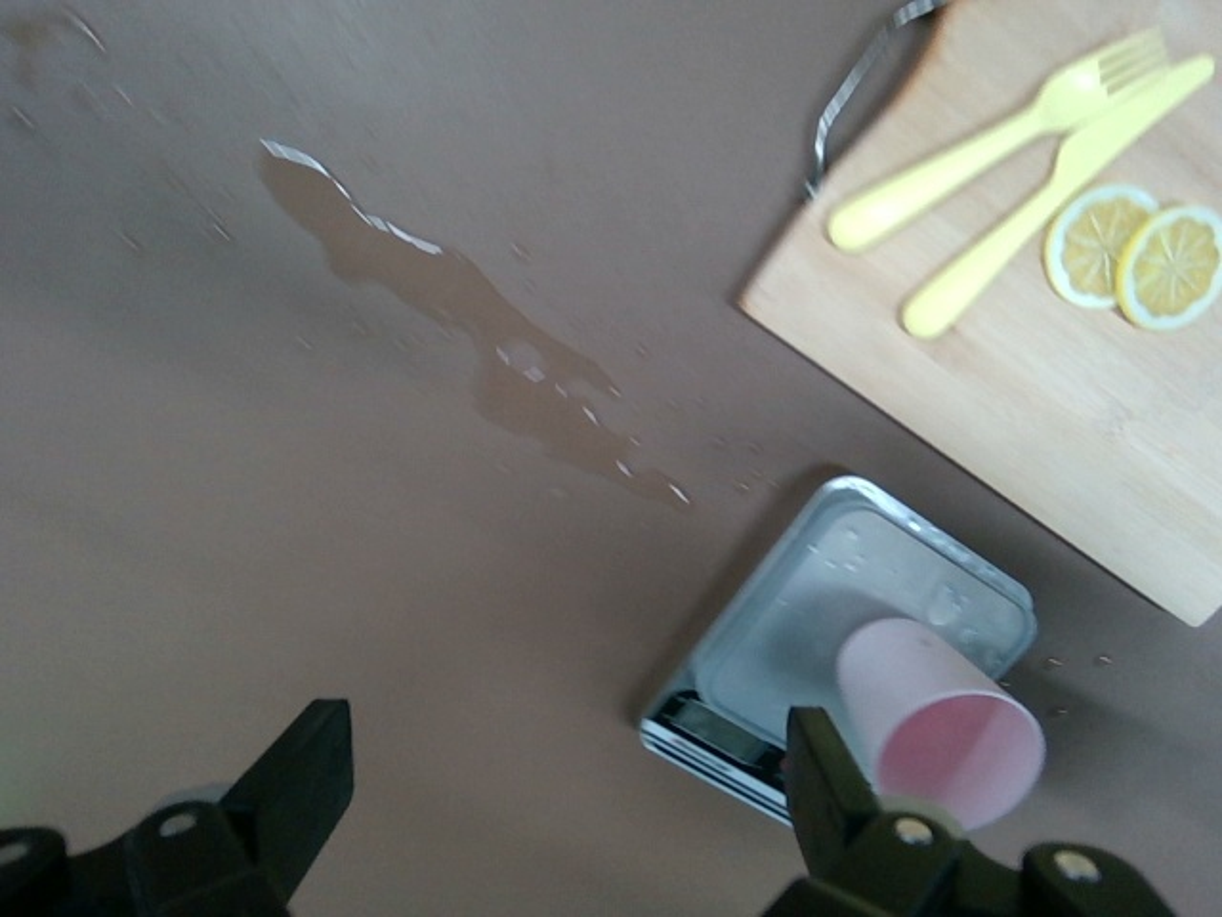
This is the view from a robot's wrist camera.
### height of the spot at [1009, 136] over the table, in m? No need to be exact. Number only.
0.02

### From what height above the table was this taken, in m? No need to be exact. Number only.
0.39

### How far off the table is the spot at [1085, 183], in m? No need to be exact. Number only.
0.02

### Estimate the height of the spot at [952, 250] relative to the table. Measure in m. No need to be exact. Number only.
0.02

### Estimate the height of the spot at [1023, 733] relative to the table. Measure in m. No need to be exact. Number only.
0.11

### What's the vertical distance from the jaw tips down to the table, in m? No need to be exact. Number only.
0.25

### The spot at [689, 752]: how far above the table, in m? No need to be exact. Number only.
0.02

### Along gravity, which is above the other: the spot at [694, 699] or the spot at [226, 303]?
spot at [694, 699]

